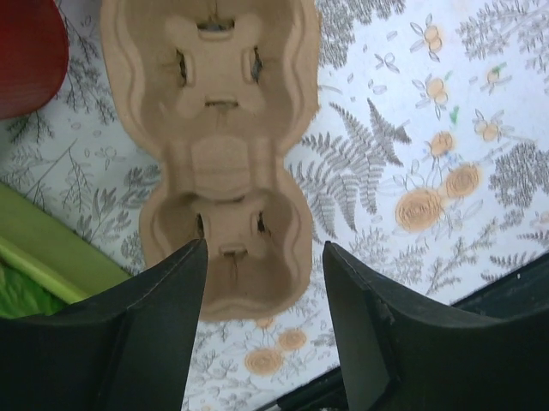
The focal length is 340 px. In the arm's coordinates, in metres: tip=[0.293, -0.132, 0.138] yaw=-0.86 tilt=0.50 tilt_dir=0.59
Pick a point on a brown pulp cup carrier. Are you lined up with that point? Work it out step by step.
Brown pulp cup carrier: at (212, 77)
Where the gripper would land: (258, 191)
Error right in the picture ≈ -0.028 m
Error up in the picture ≈ 0.070 m
Picture right, in the arm's axes = (cos(yaw), sin(yaw)) = (cos(-0.86), sin(-0.86)) = (0.652, -0.758)
Picture up, in the arm's axes = (-sin(yaw), cos(yaw)) = (0.758, 0.652)
Move = error right · picture right + error up · picture up = -0.028 · (0.652, -0.758) + 0.070 · (0.758, 0.652) = (0.035, 0.067) m
Target = tip + move = (0.293, -0.132) + (0.035, 0.067) = (0.328, -0.065) m
Distance to move = √(0.035² + 0.067²) = 0.076 m
Lined up (within 0.02 m)? 0.076 ≥ 0.02, so no
